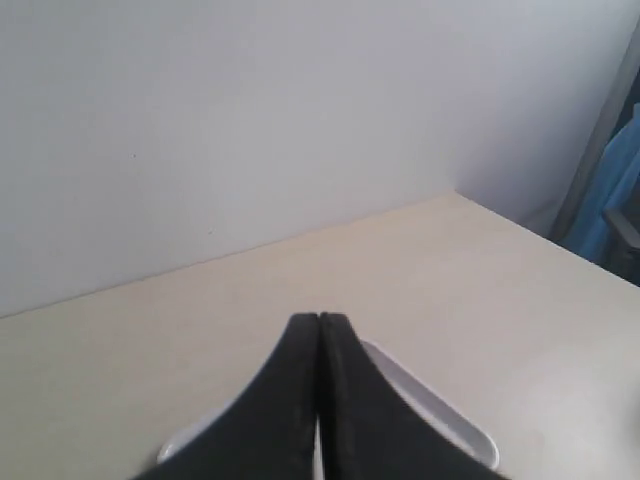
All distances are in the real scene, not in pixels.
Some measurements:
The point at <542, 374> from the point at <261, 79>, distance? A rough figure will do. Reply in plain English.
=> In the real scene, the point at <542, 374> and the point at <261, 79> are separated by 18 inches, point to point.
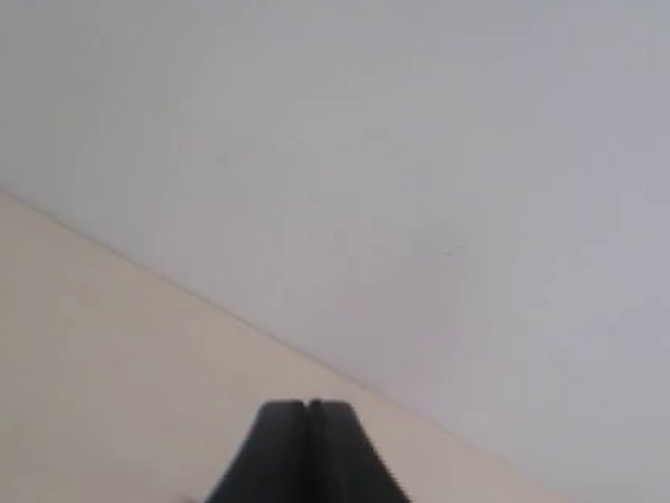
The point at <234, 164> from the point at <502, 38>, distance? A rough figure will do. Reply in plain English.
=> In the real scene, the point at <234, 164> and the point at <502, 38> are separated by 10 inches, point to point.
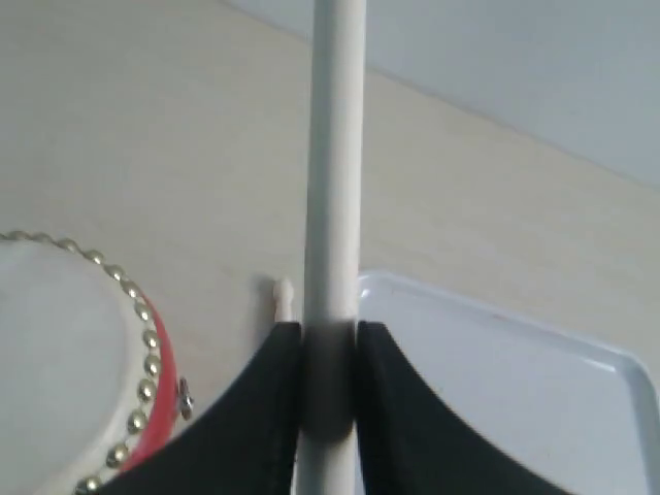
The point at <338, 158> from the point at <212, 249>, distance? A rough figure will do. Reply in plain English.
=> In the real scene, the point at <338, 158> and the point at <212, 249> are separated by 11 inches, point to point.
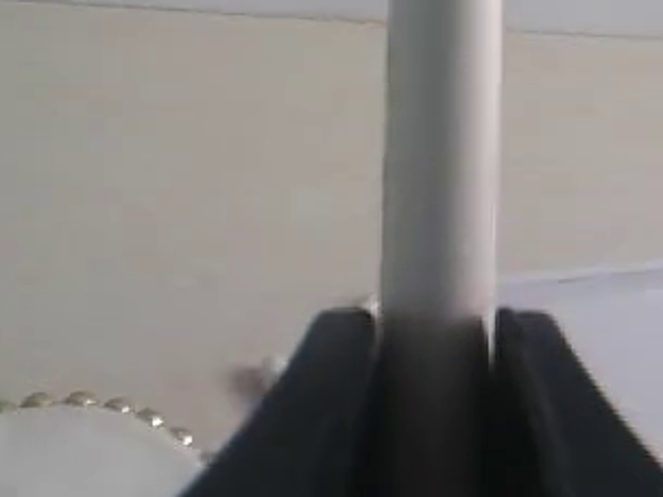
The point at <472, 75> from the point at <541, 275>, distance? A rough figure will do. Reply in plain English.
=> In the real scene, the point at <472, 75> and the point at <541, 275> are separated by 19 inches, point to point.
